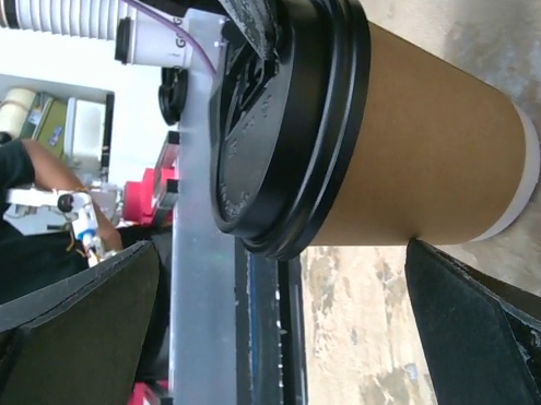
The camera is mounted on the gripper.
Of the point at 83,127 and the point at 309,176, the more distant from the viewpoint is the point at 83,127.
Along the camera's viewing axis, the point at 97,164 is 2528 mm out.
Along the camera's viewing axis, the point at 413,261 is 139 mm out.
Relative to the camera, the point at 9,46 sits at a depth of 2391 mm.
Of the point at 527,10 and the point at 283,360, nearest the camera position is the point at 527,10.
The distance from the point at 413,261 to the point at 309,176 is 50 mm.
